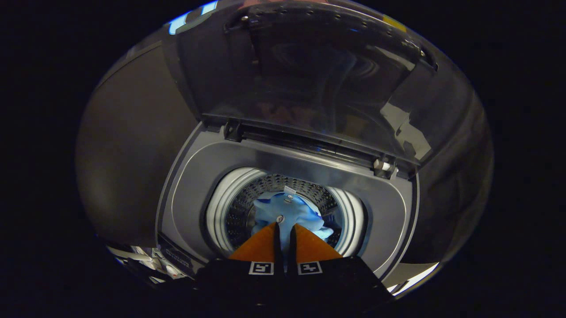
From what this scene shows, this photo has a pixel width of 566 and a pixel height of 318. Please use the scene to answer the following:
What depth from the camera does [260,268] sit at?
6.1 cm

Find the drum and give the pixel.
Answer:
[236,207]

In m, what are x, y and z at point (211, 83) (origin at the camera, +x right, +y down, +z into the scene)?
(-0.097, -0.121, 0.140)

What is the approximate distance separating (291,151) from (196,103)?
0.18 m

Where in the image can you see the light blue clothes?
(283, 211)

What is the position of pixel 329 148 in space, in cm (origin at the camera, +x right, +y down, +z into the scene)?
(6.0, -2.6, 19.5)

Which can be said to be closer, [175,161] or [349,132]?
[349,132]

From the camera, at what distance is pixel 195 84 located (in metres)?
0.14

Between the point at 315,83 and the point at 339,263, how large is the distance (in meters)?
0.17

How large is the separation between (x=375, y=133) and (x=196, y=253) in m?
0.30

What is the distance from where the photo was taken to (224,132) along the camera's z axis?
8.08 inches

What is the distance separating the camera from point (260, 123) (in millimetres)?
193

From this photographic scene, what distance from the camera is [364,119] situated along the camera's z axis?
13.7 centimetres

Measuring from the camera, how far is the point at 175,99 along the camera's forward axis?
0.16 m

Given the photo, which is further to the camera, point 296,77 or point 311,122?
point 311,122

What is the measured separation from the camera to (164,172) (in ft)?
0.58

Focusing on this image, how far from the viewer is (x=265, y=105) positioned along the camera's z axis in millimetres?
161

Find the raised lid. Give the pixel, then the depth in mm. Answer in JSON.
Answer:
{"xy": [309, 75], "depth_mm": 111}

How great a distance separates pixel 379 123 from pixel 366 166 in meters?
0.07

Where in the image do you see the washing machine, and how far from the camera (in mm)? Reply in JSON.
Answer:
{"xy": [185, 194], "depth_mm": 194}

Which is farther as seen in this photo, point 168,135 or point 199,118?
point 199,118
